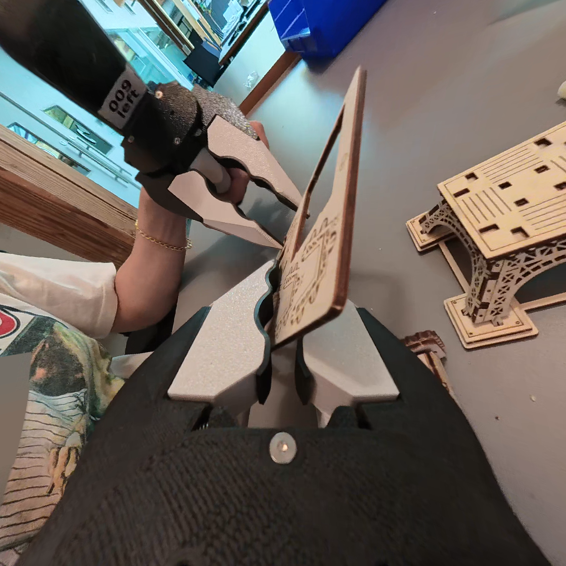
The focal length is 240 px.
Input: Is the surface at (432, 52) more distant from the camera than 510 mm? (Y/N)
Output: N.
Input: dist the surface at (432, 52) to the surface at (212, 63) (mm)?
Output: Just about 3430 mm.
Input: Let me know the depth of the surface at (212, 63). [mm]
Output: Roughly 2656 mm.
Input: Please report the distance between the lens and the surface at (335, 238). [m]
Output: Maybe 0.059 m.
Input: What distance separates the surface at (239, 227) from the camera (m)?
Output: Its depth is about 0.175 m.
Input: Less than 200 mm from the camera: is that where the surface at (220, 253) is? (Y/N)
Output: N.
